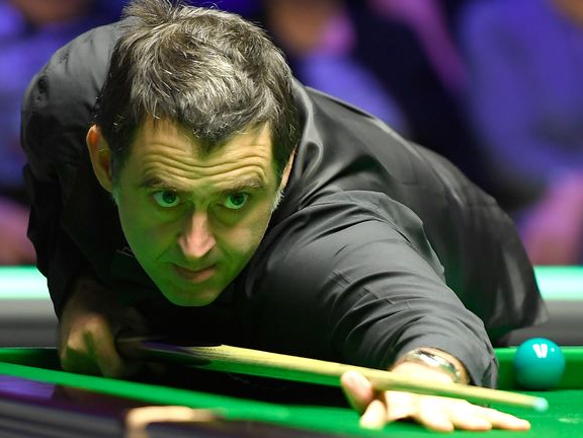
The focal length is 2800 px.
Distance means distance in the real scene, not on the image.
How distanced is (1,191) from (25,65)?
61 cm

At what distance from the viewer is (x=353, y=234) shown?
4.77 meters

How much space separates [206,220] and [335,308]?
0.89 ft

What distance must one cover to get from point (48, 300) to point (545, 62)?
498cm

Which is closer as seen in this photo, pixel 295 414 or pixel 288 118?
pixel 295 414

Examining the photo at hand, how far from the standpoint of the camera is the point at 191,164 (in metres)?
4.49

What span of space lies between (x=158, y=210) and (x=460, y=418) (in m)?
1.12

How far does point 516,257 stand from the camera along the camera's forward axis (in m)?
6.84

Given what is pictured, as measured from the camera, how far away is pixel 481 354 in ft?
14.0

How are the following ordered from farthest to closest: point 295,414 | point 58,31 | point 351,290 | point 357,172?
1. point 58,31
2. point 357,172
3. point 351,290
4. point 295,414

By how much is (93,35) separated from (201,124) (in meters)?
1.49

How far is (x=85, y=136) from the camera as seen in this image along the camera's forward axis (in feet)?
18.3

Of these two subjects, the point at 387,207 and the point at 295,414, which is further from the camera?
the point at 387,207

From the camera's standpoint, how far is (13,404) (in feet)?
12.3

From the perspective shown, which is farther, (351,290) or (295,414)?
(351,290)

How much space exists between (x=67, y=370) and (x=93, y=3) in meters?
7.44

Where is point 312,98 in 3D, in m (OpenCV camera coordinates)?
(0.04, -0.25, 5.86)

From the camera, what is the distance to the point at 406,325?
4297 mm

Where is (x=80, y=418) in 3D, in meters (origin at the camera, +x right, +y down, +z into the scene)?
(-0.26, 0.25, 3.51)

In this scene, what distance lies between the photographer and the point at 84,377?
14.4 ft

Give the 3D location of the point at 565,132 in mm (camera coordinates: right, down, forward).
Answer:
(1334, -422, 13641)

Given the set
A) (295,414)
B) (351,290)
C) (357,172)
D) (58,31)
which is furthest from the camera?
(58,31)

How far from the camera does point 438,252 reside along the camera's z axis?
6012mm
